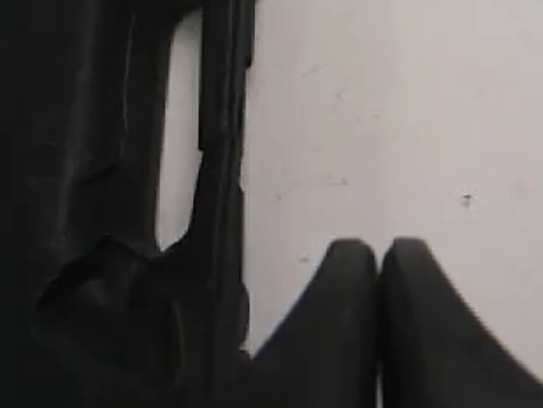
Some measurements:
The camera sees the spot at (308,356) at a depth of 8.6 cm.
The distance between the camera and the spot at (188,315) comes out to 28.2 cm.
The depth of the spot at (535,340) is 29.7 cm.
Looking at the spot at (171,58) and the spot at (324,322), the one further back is the spot at (171,58).
